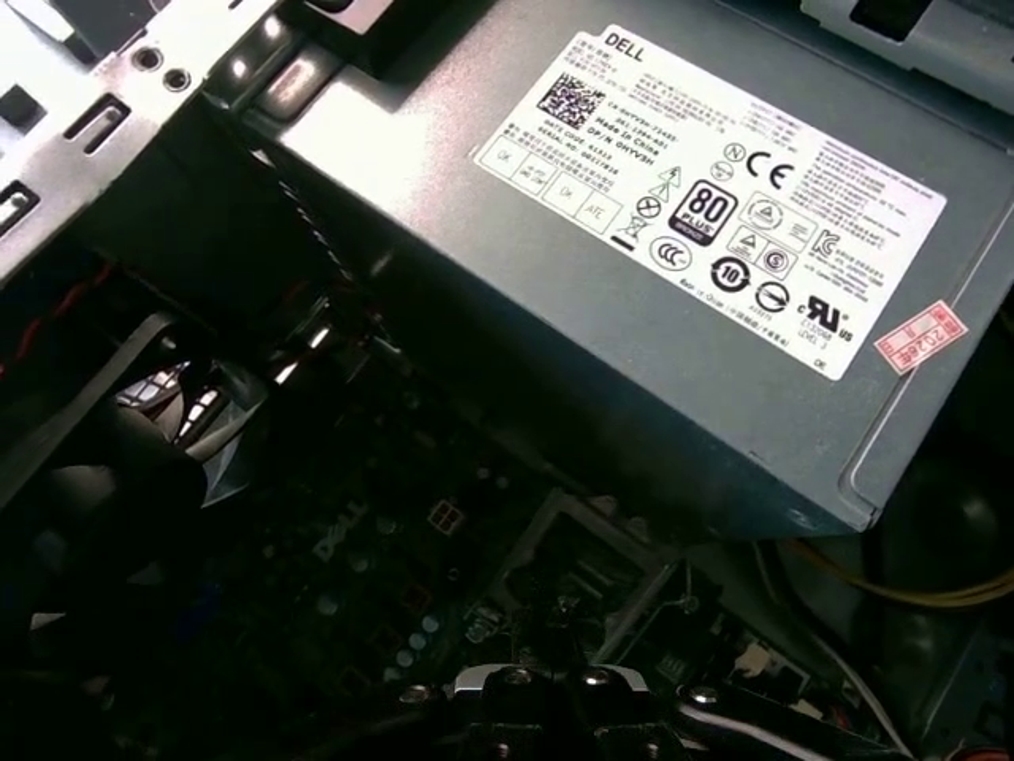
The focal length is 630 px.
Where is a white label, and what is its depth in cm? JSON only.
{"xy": [766, 217], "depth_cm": 11.5}
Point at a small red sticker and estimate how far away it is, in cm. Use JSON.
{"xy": [935, 328], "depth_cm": 10.8}
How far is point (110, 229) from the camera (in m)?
0.126
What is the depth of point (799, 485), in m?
0.102
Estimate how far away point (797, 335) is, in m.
0.109
